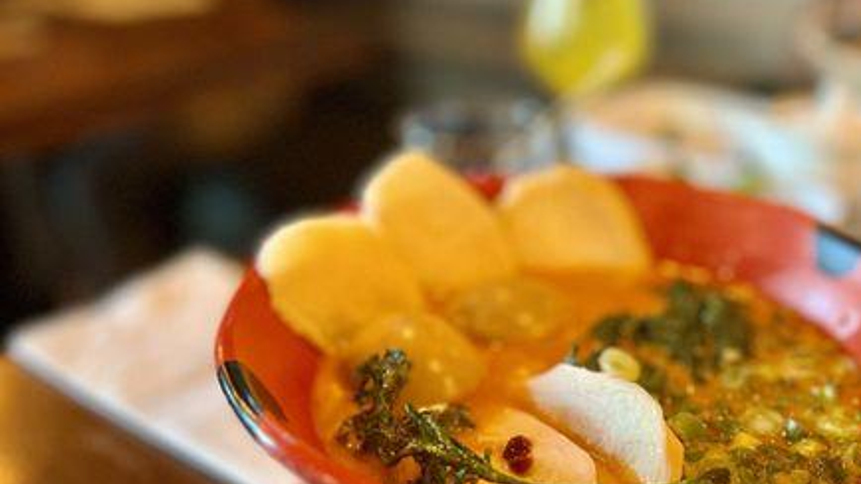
I'm curious how wide the sliced potato at x=334, y=278 is. -> 51 mm
What's the length of the vector from the sliced potato at x=334, y=278 to the white paper napkin at x=159, y=371? -> 141 mm
Estimate the distance from the camera to the white chicken slice at x=610, y=419. -> 421 mm
